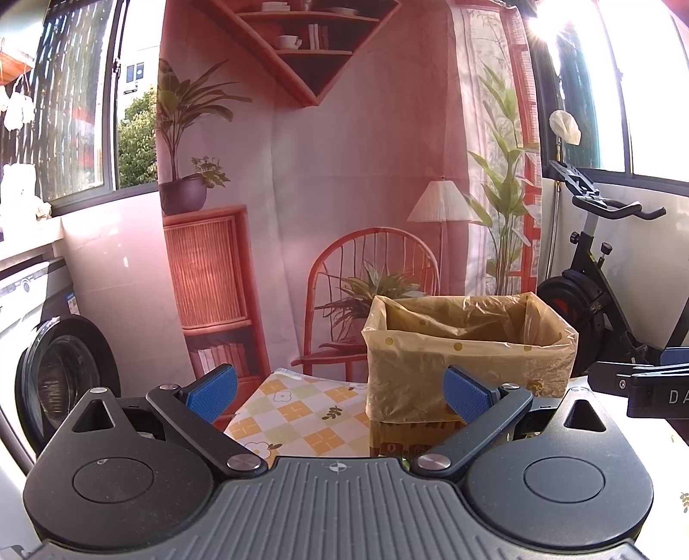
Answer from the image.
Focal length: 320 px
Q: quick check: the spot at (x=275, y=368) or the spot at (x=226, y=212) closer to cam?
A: The spot at (x=226, y=212)
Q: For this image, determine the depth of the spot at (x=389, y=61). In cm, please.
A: 70.8 centimeters
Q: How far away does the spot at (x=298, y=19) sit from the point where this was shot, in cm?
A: 60.9 centimeters
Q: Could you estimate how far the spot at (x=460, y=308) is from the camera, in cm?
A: 55.3 centimeters
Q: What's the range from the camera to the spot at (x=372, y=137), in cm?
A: 76.3 centimeters
